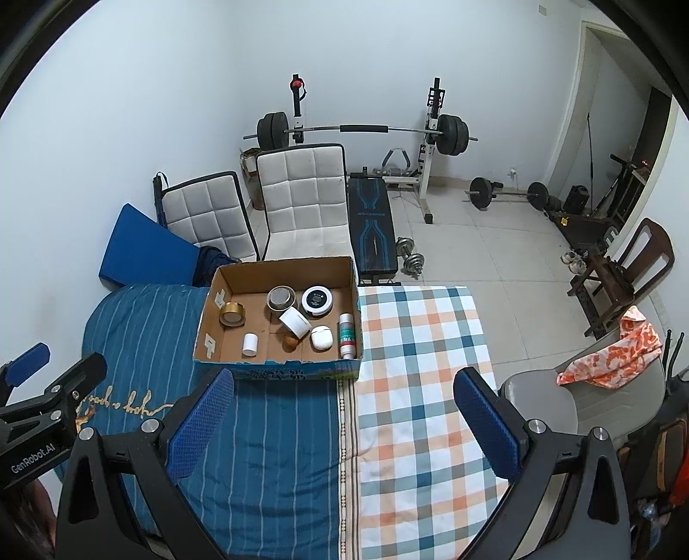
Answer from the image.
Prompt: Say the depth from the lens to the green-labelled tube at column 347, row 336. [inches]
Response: 18.9 in.

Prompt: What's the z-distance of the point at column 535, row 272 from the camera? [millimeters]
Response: 1505 mm.

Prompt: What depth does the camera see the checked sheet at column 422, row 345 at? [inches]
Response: 19.1 in.

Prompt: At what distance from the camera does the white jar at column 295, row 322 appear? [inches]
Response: 18.4 in.

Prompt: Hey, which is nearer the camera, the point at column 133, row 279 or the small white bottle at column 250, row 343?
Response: The small white bottle at column 250, row 343.

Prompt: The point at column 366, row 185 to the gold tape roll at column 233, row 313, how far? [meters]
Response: 1.455 m.

